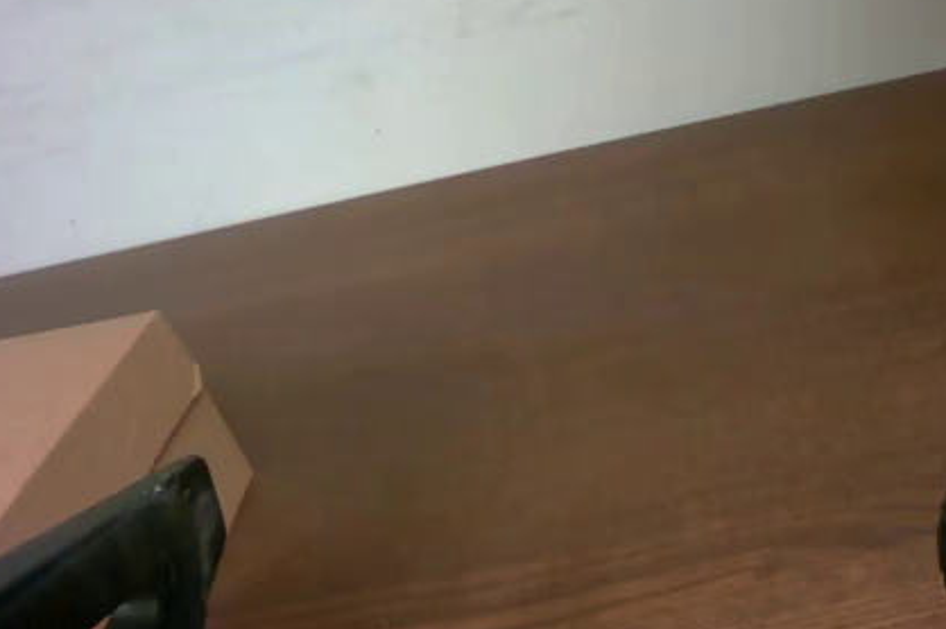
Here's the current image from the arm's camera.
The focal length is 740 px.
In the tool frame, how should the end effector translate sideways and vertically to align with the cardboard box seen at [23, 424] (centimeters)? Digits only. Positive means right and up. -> [-19, -9]
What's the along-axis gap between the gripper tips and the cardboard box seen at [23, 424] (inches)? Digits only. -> 5
